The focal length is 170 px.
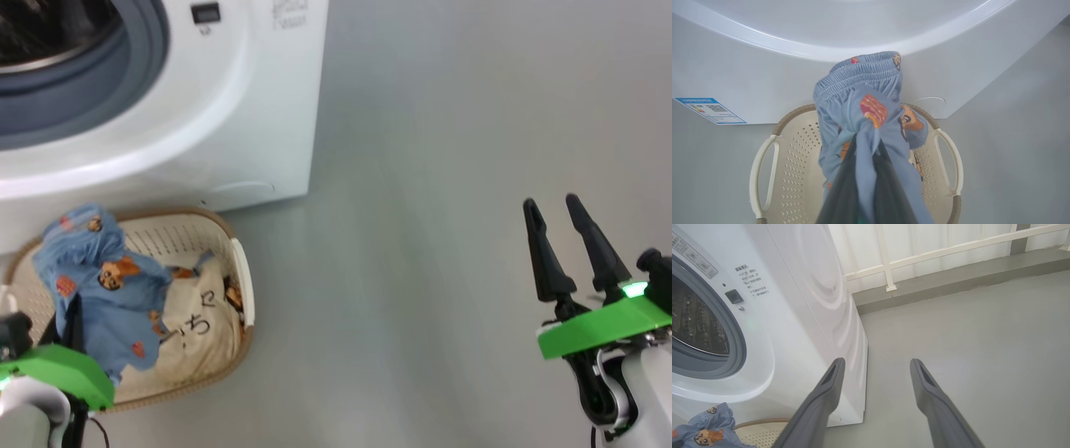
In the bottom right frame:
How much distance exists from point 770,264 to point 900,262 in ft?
3.265

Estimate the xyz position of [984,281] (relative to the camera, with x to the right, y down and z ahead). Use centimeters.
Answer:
(68.3, -32.8, 100.4)

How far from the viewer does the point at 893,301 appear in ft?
3.646

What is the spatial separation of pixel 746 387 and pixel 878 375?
1.447ft

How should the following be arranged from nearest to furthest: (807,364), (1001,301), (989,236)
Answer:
(807,364), (1001,301), (989,236)

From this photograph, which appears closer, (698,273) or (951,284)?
(698,273)

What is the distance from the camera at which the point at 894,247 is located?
110.2cm

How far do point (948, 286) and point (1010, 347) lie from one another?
56.3 centimetres

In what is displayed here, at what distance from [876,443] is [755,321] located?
0.442m

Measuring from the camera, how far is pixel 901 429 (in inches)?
18.66

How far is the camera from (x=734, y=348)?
0.348 metres

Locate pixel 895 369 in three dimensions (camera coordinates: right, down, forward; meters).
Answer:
(0.100, 0.140, 0.676)

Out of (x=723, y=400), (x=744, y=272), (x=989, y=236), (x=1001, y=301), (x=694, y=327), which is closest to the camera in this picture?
(x=744, y=272)

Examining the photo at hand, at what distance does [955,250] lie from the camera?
1.065 m

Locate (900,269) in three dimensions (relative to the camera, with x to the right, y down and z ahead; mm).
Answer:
(219, -484, 1246)

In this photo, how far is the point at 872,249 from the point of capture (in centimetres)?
111.1

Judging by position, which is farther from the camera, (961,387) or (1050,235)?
(1050,235)

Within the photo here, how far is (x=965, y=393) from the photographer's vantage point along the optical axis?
512mm

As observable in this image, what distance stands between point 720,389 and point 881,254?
1042 millimetres

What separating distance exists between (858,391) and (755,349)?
12.24 inches

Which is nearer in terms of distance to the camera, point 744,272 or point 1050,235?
point 744,272

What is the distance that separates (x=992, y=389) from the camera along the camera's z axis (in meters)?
0.497

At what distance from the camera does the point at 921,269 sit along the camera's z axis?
1.242 metres
